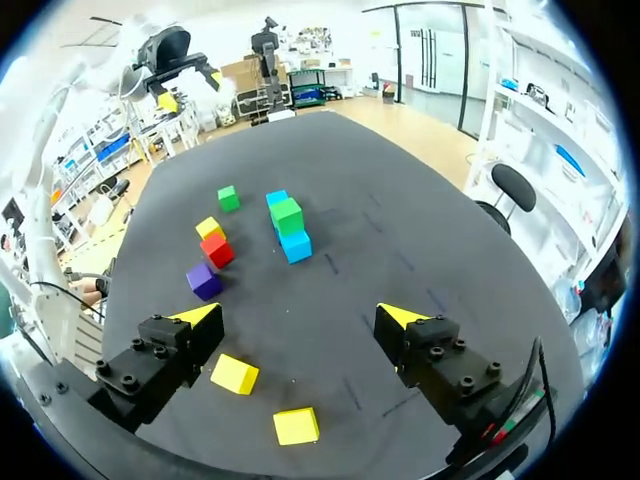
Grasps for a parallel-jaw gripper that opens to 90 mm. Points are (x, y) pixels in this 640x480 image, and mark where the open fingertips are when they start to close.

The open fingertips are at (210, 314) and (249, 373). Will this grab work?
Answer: No

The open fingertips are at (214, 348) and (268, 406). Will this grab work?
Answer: Yes

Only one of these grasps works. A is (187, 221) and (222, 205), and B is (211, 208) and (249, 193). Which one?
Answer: B

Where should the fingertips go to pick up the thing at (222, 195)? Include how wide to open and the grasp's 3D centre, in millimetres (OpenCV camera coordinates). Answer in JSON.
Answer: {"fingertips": [[217, 207], [243, 196]], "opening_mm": 51, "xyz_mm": [-132, -54, 349]}

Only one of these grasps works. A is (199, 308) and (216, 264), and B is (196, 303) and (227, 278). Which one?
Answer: B

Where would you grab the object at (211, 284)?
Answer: [[191, 296], [224, 273]]

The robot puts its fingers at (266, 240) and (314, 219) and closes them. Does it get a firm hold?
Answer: Yes

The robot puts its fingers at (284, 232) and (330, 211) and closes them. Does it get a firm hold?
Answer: No

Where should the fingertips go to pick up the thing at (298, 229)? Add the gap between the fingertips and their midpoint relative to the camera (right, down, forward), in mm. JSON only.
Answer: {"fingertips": [[271, 238], [311, 224]], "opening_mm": 52, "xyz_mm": [-18, -2, 254]}

